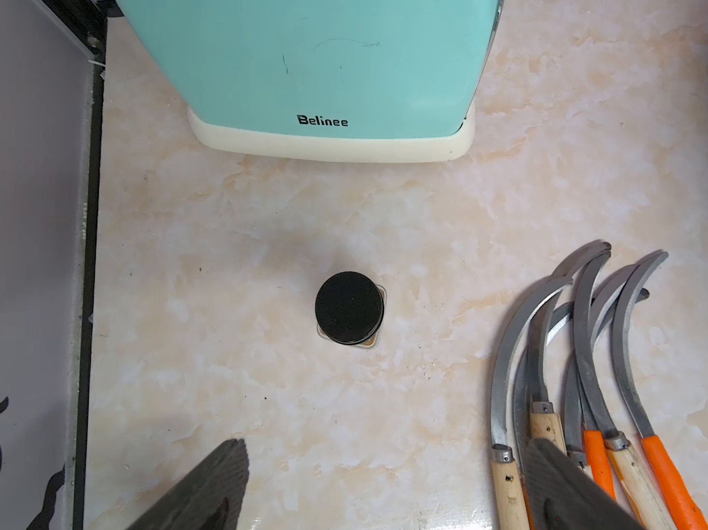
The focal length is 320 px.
The straight-line distance between the gripper tips and the small black-lidded jar is 11 centimetres.
